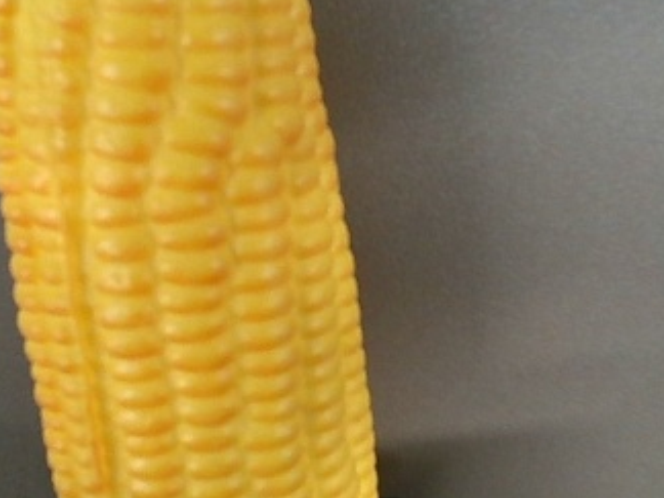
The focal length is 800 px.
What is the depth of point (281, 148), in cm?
9.5
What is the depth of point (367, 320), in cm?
13.9
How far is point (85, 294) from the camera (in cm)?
9.8
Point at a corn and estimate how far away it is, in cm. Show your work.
Location: (177, 263)
Edge pixels: (12, 267), (343, 212)
Size in pixels = sqrt((343 - 12)**2 + (267 - 212)**2) = 336 px
True size ~ 4.3 cm
Distance from the camera = focal length * true size / size in pixels = 800 * 4.3 / 336 = 10.2 cm
